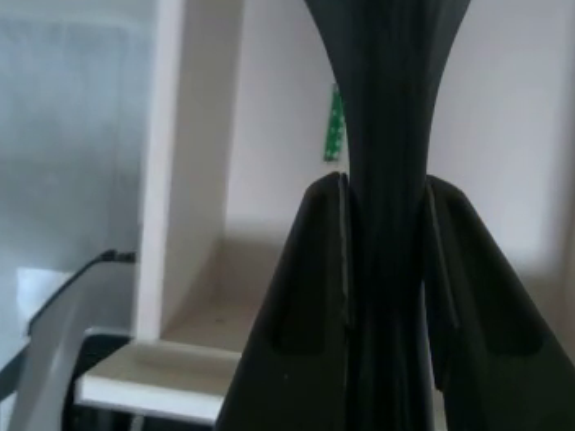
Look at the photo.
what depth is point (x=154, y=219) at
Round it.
39 centimetres

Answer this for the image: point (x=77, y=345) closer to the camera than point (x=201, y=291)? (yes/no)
no

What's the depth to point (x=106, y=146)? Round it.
101 centimetres

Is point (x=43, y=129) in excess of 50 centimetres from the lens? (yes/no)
yes

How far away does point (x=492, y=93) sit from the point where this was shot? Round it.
47 centimetres

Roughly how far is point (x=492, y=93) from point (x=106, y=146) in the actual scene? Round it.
74 centimetres

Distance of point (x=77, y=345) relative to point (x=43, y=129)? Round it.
46 centimetres

